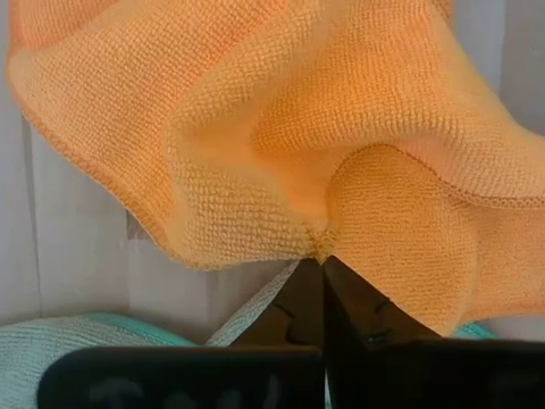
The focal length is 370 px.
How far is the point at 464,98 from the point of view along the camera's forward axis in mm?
129

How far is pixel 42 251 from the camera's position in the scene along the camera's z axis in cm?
17.7

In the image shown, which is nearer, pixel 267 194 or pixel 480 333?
pixel 267 194

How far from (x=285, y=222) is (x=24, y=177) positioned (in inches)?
5.34

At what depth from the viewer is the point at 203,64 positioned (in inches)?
4.95

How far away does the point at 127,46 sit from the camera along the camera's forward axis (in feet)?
0.419

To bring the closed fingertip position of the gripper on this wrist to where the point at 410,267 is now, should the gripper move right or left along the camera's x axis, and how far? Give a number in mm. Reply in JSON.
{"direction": "right", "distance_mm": 43}

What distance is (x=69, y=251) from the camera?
177 millimetres

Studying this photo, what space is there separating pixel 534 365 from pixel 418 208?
0.393 feet

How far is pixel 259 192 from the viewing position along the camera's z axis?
118mm

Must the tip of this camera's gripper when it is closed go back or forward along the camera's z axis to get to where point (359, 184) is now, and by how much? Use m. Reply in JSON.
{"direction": "forward", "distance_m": 0.043}

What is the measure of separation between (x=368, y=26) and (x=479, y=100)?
1.90 inches

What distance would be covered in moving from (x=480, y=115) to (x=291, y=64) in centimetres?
7.0

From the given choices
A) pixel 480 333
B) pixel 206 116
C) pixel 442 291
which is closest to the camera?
pixel 206 116

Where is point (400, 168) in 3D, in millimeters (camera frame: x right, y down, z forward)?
(52, -15, 149)

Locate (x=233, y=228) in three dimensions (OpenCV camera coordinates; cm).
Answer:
(-1.3, 0.8, 11.8)

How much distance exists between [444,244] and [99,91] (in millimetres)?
144

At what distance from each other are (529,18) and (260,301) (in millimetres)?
180

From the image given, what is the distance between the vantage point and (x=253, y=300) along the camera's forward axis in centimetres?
17.4

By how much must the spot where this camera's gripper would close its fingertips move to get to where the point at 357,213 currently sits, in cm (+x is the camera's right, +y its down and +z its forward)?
(2.2, -1.6, 4.2)

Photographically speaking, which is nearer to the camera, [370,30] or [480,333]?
[370,30]

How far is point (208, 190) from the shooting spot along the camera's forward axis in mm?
117

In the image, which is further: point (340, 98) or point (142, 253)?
point (142, 253)

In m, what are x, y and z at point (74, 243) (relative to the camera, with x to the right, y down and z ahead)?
(-0.095, 0.019, 0.176)

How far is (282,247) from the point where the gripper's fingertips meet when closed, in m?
0.014

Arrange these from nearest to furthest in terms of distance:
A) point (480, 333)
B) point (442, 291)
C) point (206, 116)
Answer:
point (206, 116) → point (442, 291) → point (480, 333)

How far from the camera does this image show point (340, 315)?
76mm
